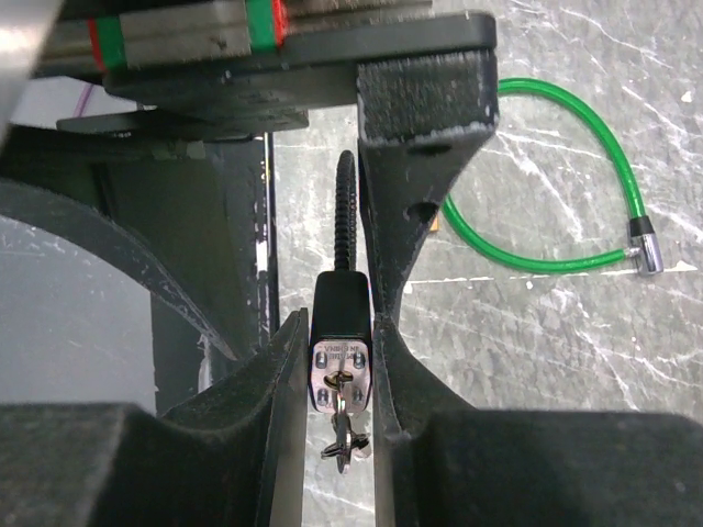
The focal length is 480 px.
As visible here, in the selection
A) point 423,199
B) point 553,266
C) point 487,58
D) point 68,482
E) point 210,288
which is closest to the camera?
point 68,482

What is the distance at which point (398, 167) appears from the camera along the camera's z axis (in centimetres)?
9.4

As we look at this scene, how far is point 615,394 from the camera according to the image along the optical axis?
48.0 centimetres

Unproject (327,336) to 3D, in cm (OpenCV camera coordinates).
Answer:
(-0.6, 2.0, 12.9)

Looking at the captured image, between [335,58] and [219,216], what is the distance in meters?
0.10

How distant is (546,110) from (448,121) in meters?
0.47

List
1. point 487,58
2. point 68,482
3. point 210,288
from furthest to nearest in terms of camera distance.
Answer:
point 210,288, point 487,58, point 68,482

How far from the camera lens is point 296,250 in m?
0.48

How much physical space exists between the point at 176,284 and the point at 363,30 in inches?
3.47

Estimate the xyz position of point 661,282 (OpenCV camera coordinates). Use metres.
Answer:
(0.321, 0.020, 0.482)

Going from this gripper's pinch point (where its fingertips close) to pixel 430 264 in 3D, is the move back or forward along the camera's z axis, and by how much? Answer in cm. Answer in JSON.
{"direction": "forward", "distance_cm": 33.4}

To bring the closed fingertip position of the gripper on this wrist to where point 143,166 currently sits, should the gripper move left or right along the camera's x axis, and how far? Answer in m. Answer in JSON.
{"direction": "left", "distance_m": 0.052}

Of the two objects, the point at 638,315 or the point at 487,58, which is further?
the point at 638,315

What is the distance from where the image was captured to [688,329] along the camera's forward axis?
0.48 meters

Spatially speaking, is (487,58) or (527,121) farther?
(527,121)

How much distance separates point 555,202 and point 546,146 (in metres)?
0.06

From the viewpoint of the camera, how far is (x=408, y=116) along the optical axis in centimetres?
8.0

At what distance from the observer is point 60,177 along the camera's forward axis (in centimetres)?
9.5

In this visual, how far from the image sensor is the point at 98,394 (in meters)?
0.48

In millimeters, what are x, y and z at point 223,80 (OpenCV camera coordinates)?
(-22, -32, 83)

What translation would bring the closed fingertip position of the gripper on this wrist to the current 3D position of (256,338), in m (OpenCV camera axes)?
(-0.093, 0.057, 0.332)

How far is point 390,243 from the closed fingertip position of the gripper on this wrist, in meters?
0.04

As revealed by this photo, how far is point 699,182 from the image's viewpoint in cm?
48.4

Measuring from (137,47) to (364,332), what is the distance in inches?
3.29

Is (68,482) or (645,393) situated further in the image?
(645,393)

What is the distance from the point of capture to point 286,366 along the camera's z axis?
3.83 inches
